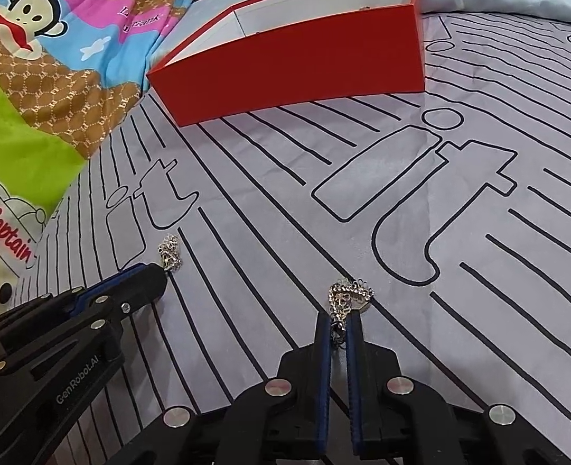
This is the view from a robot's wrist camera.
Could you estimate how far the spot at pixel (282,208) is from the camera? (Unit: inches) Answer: 7.0
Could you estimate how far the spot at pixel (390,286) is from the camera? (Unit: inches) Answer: 5.1
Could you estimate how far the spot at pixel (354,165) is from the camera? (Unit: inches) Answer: 6.9
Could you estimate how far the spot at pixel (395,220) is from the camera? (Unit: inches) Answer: 5.7
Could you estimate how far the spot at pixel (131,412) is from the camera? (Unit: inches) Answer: 5.5
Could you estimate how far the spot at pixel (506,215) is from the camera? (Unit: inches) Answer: 4.8
